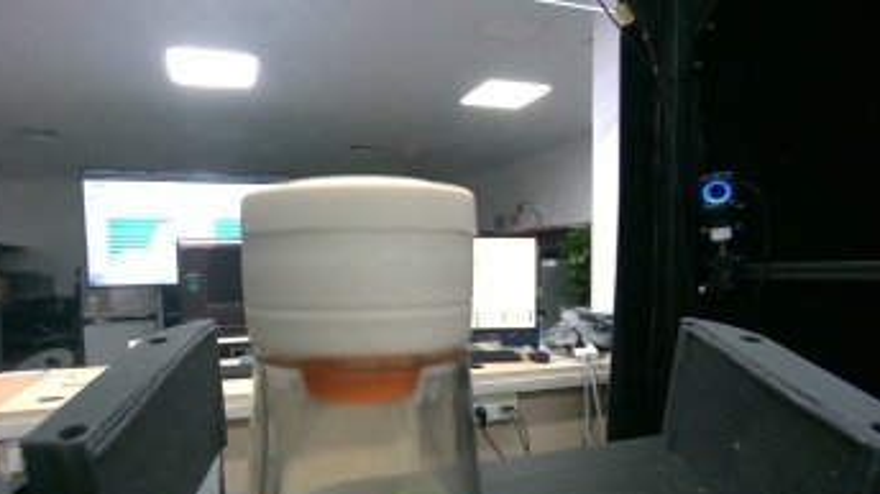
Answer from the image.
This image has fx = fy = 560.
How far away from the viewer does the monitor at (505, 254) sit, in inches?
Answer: About 71.8 in.
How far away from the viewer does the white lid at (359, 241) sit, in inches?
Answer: About 4.0 in.
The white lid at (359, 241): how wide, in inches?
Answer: About 1.3 in.
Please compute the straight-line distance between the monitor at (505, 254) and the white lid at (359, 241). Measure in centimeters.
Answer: About 176.4 cm.
